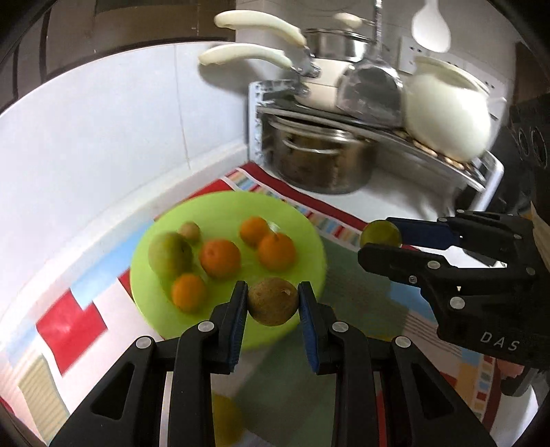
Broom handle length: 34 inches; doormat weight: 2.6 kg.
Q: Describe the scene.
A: A black gripper holds a round brown item over a green plate with several orange and greenish fruits on it. The plate sits on a colourful patterned cloth beside a white wall. Behind it, a metal rack holds pots and other kitchenware, and another black robot arm reaches in from the right.
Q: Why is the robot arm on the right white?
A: The robot arm on the right is actually black, not white.
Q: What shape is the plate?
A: The plate is round.
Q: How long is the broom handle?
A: The broom handle is 34 inches long.
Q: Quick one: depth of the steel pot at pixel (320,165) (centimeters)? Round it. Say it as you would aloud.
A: Thirty centimetres.
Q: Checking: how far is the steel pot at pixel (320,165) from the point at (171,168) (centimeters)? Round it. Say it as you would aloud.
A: Twenty-two centimetres.
